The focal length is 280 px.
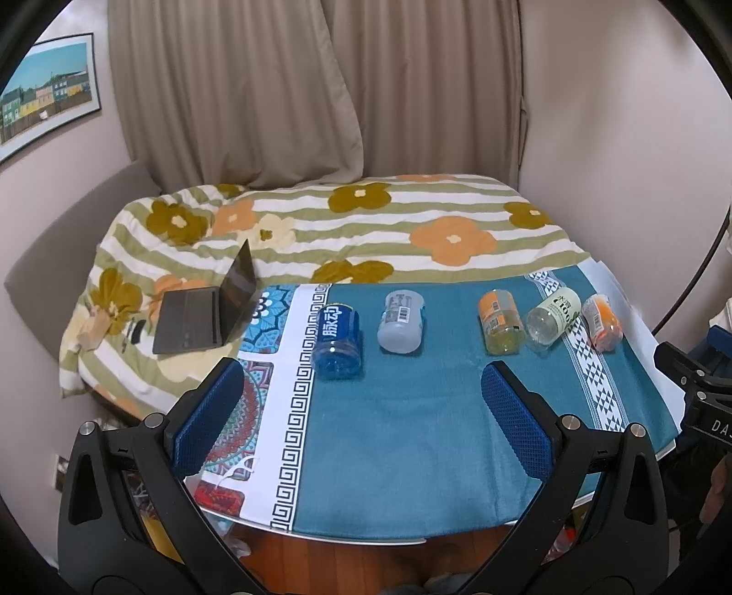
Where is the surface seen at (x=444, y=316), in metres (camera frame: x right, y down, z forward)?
(0.128, 0.057, 0.437)

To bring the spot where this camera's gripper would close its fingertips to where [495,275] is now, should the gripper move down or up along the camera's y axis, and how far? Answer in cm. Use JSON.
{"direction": "up", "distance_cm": 4.8}

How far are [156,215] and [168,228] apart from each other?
0.090 metres

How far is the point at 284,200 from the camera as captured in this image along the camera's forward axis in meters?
1.177

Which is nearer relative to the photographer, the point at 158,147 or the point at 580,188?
the point at 580,188

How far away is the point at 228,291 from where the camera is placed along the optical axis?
0.821 meters

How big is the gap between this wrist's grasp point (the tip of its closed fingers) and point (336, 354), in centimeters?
21.9

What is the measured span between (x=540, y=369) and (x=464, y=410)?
0.136m

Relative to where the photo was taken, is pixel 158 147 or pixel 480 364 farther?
pixel 158 147

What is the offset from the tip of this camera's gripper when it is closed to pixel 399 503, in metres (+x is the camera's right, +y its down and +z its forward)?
(0.038, 0.207, 0.104)

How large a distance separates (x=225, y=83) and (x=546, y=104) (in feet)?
5.085

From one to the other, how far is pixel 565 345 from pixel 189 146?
173.3 cm

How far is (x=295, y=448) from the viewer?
0.292m

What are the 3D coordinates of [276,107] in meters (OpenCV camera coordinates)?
(-0.426, -0.836, 1.137)

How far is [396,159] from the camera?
1.412 meters

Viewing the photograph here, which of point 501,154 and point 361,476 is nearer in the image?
point 361,476

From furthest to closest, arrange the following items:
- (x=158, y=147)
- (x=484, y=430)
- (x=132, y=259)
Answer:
(x=158, y=147)
(x=132, y=259)
(x=484, y=430)

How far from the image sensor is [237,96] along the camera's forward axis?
109.9cm

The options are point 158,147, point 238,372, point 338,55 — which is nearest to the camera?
point 238,372

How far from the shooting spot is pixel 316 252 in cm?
92.5

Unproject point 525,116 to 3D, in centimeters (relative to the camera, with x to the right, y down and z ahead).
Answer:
(83.2, -84.2, 110.4)

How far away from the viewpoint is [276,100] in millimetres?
1115

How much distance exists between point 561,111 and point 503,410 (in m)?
1.372

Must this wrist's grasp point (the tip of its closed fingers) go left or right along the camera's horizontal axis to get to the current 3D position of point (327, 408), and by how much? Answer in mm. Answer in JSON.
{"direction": "left", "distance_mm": 46}

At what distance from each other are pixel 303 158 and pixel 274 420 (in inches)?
50.96

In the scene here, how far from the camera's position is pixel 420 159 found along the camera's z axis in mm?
1407

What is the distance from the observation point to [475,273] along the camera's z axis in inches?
30.60
